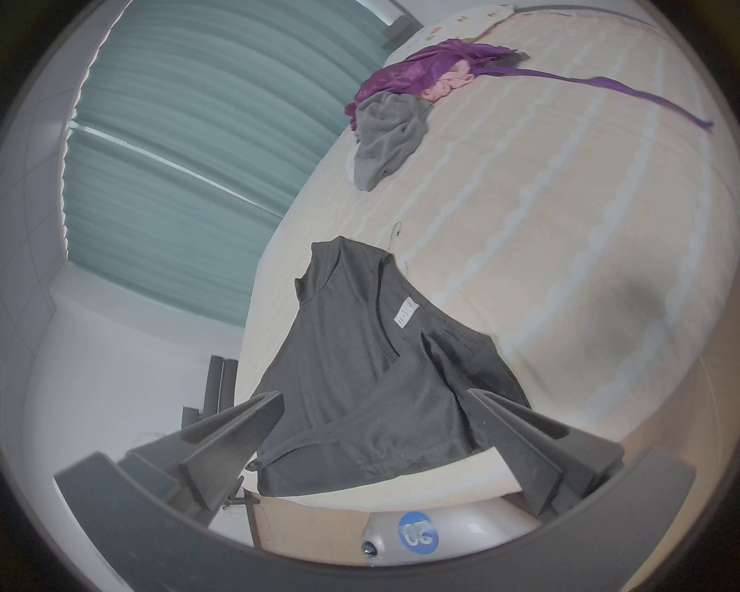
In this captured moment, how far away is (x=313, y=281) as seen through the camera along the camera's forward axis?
42.3 cm

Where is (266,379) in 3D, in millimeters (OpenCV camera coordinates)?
(-276, 222, 475)

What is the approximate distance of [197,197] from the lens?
1.19 m

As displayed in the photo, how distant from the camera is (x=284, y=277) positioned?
2.137 feet

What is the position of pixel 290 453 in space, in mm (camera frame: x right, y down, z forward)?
(-150, 296, 298)

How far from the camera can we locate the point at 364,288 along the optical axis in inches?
11.11

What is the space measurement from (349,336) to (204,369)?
251.2 cm

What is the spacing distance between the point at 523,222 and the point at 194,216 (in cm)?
209.2

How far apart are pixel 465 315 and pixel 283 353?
0.41 m

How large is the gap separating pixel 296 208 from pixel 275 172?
584mm

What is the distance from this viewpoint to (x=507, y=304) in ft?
0.47

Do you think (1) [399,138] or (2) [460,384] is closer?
(2) [460,384]

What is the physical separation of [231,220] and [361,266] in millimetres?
1741

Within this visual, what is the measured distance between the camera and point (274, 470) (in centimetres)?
31.8

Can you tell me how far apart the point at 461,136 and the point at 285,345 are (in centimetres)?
53.2

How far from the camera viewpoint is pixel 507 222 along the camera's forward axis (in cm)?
16.1

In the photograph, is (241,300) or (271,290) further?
(241,300)

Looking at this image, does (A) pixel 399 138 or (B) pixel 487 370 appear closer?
(B) pixel 487 370

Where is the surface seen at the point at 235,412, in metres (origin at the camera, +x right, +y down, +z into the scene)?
(-0.053, 0.045, 0.062)

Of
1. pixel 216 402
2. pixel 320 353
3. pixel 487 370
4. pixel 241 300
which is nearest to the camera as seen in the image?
pixel 487 370

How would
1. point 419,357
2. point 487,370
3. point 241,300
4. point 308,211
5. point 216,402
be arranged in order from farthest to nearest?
point 241,300 → point 216,402 → point 308,211 → point 419,357 → point 487,370

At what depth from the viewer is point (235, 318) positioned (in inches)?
89.95

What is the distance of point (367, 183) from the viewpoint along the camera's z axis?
1.181 feet
